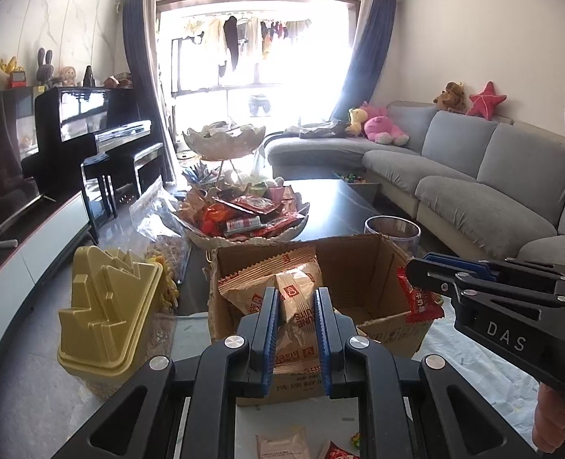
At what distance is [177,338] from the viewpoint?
0.34m

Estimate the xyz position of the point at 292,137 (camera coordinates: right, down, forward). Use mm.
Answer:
(78, -789, 2046)

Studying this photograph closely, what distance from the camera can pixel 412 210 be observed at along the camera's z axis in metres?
1.30

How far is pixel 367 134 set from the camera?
219.8 cm

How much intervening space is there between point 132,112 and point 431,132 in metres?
2.87

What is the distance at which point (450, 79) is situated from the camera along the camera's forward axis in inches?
62.35

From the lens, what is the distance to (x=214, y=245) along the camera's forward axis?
0.42m

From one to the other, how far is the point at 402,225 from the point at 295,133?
1827mm

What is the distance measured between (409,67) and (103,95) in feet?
10.08

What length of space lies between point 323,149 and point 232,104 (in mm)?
2697

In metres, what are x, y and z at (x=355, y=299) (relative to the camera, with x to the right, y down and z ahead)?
(0.118, 0.114, 0.383)

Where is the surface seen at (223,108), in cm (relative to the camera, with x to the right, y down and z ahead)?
(-99.0, -199.2, 370.3)

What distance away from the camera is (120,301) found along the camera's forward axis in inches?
9.41

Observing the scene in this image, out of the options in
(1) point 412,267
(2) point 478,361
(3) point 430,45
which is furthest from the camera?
(3) point 430,45

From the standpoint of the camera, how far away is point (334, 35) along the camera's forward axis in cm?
256.1

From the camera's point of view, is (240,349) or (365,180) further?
(365,180)

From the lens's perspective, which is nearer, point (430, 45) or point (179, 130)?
point (430, 45)

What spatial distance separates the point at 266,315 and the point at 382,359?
48 mm

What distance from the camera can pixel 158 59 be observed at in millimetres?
1941

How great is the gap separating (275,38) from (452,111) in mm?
2368

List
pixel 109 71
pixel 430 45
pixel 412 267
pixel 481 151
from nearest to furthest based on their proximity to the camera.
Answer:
pixel 412 267
pixel 481 151
pixel 430 45
pixel 109 71

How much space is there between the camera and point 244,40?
245.0 centimetres
